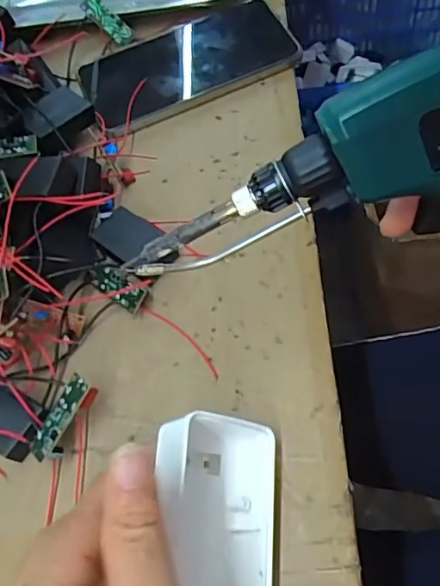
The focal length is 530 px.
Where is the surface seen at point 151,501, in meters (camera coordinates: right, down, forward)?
(-0.023, 0.073, 0.200)

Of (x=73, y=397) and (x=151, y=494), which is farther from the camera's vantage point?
(x=73, y=397)

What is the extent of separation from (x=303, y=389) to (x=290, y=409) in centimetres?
1.3

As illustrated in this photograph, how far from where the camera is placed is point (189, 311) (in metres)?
0.326

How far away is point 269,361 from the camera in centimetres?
30.4

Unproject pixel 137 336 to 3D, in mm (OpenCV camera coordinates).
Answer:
(-48, 25, 326)

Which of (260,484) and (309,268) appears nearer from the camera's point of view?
(260,484)

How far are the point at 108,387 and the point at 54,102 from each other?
0.686ft

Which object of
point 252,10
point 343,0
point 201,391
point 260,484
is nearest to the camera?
point 260,484

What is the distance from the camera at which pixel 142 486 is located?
20.2cm

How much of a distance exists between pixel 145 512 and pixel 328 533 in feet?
0.359

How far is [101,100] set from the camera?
0.435 metres

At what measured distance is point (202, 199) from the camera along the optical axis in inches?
14.14

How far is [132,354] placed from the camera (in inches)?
12.65

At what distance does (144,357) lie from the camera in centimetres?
32.0

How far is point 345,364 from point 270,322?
0.201 m

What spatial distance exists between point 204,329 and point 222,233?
6.6 centimetres

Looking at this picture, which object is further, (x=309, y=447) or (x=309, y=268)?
(x=309, y=268)

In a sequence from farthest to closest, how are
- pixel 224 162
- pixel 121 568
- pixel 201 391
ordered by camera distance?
pixel 224 162
pixel 201 391
pixel 121 568

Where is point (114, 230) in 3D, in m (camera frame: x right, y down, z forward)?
(-0.066, -0.040, 0.342)

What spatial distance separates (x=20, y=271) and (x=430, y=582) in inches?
14.62

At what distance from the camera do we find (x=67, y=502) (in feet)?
0.966

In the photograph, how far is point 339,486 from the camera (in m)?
0.272
